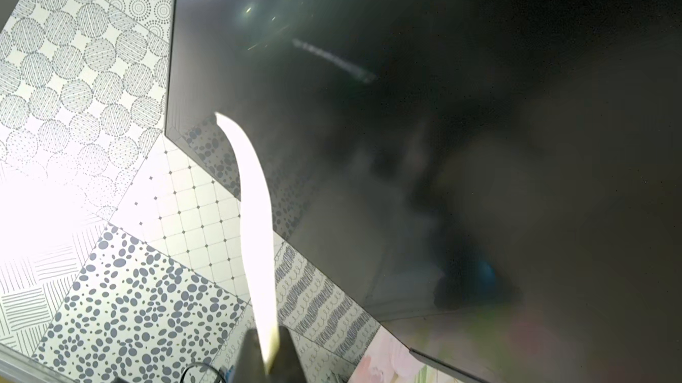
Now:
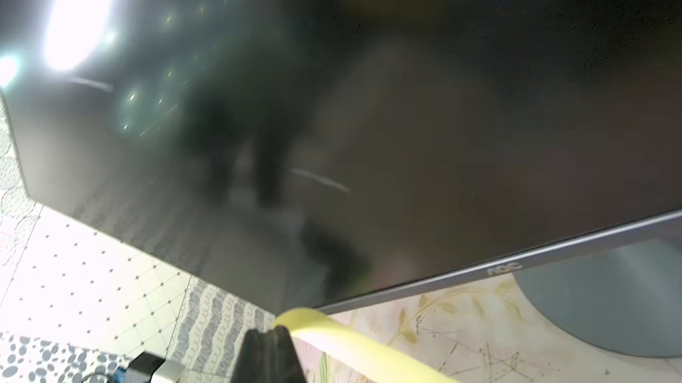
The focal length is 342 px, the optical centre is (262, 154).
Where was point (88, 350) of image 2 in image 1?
[184, 267]
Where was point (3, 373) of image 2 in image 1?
[114, 262]
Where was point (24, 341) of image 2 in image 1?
[134, 241]
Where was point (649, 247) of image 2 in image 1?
out of view
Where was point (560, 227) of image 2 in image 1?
out of view
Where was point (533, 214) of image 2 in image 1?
out of view
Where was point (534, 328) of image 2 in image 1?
out of view
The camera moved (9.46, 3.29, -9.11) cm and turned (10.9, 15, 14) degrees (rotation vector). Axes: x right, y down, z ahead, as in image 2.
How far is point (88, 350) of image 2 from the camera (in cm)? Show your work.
In image 1: (184, 267)
Lens distortion: small, but non-square pixels can throw off triangulation
Depth by eye ≈ 71.2 cm
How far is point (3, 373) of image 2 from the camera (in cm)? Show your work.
In image 1: (114, 262)
Lens distortion: small, but non-square pixels can throw off triangulation
Depth by eye ≈ 65.8 cm
